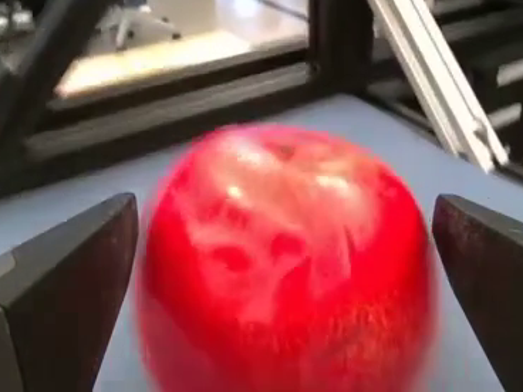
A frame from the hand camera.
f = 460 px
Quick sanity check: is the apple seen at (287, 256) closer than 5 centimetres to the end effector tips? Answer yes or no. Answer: Yes.
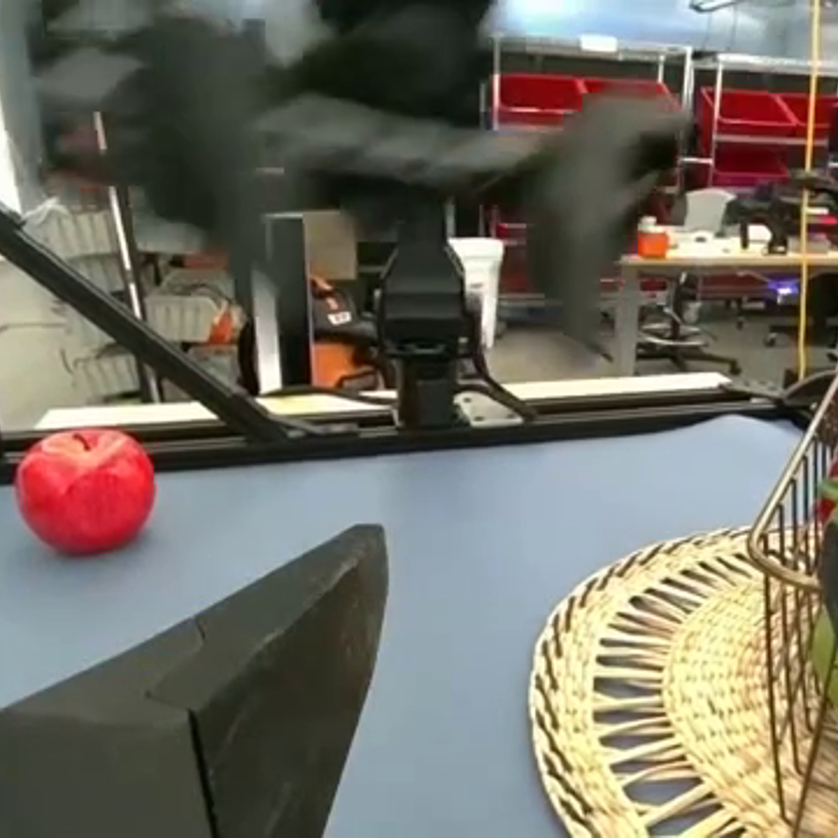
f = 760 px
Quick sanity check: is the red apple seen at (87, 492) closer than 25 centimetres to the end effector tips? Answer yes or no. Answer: No.
